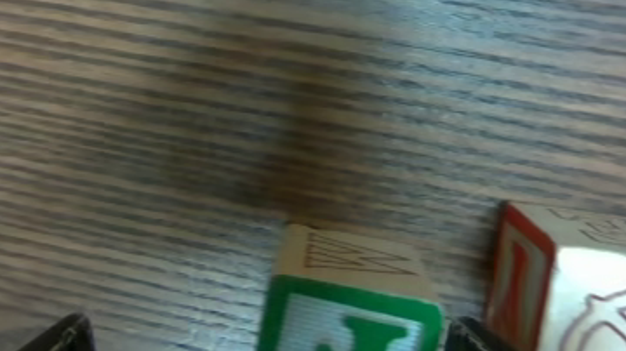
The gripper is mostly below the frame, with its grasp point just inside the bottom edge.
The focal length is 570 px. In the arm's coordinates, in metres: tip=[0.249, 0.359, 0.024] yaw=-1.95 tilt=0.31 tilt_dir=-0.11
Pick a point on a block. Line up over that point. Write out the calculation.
Block: at (353, 322)
Spot straight below the gripper: (265, 345)
Error right in the picture ≈ 0.014 m
Error up in the picture ≈ 0.005 m
Picture right, in the arm's axes = (cos(yaw), sin(yaw)) = (cos(-1.95), sin(-1.95)) = (-0.370, -0.929)
Picture up, in the arm's axes = (-sin(yaw), cos(yaw)) = (0.929, -0.370)
Move = error right × picture right + error up × picture up = 0.014 × (-0.370, -0.929) + 0.005 × (0.929, -0.370) = (-0.001, -0.015) m
Target = tip + move = (0.249, 0.359) + (-0.001, -0.015) = (0.248, 0.344) m
Length of the move = √((-0.001)² + (-0.015)²) = 0.015 m
Lined up before the move (within 0.02 m)? 0.015 < 0.02, so yes
